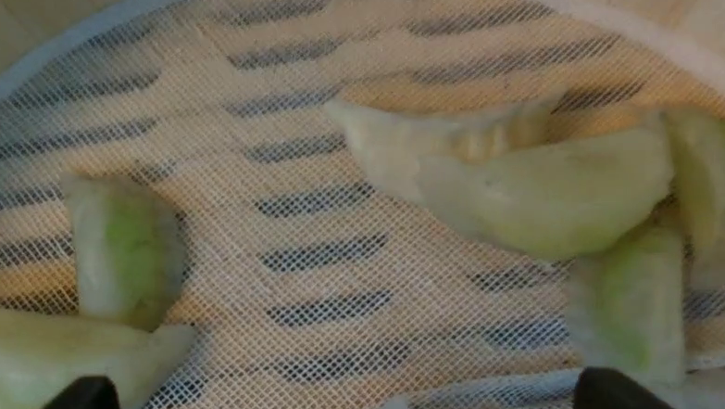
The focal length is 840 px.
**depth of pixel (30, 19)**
21.1 centimeters

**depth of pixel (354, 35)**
22.7 centimeters

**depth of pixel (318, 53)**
22.4 centimeters

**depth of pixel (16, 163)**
21.6 centimeters

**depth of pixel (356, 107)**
21.3 centimeters

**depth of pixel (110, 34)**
22.8 centimeters

